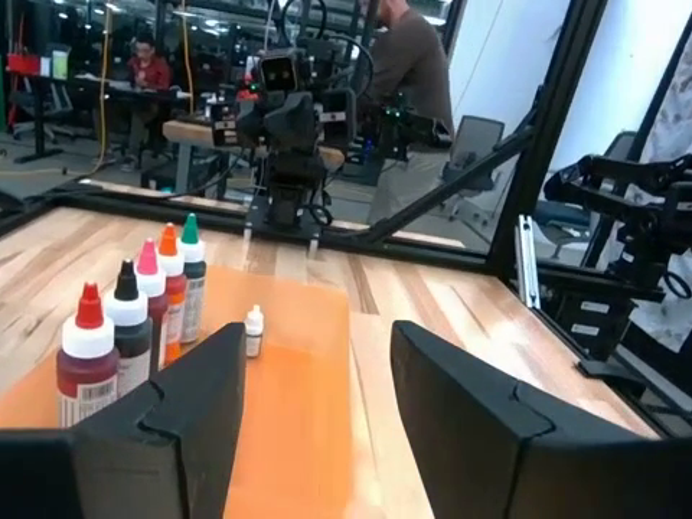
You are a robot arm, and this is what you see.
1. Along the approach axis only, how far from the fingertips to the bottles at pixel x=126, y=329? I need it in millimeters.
173
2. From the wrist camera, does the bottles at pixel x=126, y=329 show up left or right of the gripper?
left
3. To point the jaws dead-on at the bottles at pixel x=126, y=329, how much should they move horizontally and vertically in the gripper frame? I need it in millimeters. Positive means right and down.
[-110, 88]
